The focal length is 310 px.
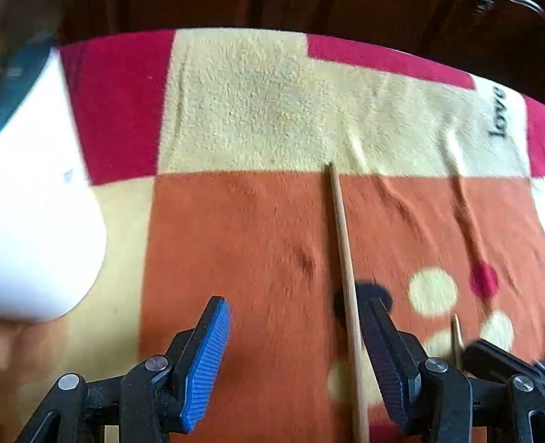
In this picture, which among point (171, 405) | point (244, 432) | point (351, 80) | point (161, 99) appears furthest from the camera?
point (351, 80)

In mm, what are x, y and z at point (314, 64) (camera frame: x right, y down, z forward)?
(29, -112, 199)

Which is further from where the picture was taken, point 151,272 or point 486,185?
point 486,185

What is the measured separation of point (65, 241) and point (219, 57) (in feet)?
0.495

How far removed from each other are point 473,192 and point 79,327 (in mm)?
296

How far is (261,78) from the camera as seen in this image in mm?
195

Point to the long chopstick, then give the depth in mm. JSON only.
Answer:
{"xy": [351, 336], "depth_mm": 152}

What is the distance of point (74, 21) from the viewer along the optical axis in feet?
1.443

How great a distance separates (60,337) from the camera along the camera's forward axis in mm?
132

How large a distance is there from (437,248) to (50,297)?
23.2cm

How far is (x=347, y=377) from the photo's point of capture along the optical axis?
0.144 m

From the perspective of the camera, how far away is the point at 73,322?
0.453 ft

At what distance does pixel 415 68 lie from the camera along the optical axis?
0.698ft

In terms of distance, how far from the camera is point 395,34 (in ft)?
1.850

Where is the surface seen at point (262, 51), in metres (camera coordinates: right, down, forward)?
(-0.008, -0.118, 0.192)

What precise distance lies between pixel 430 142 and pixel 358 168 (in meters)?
0.073

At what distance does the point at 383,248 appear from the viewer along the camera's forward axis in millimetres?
185

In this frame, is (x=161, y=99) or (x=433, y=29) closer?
(x=161, y=99)
